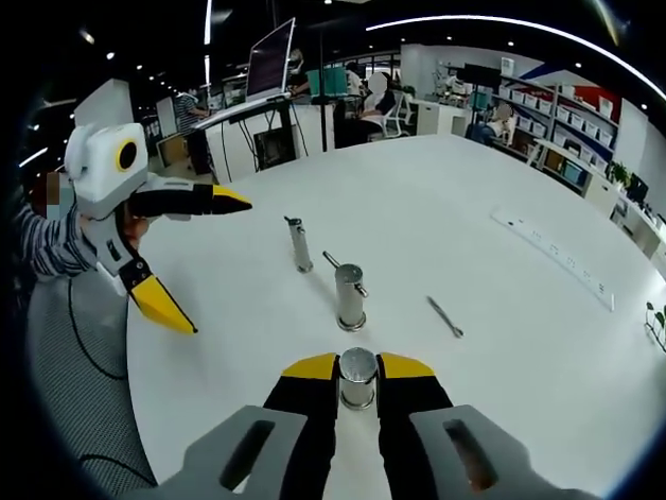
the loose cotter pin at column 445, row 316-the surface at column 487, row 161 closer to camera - The loose cotter pin at column 445, row 316.
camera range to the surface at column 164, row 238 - 33.1 cm.
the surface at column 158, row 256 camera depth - 29.3 cm.
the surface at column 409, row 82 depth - 408.8 cm.
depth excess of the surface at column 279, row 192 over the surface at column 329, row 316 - 20.1 cm.
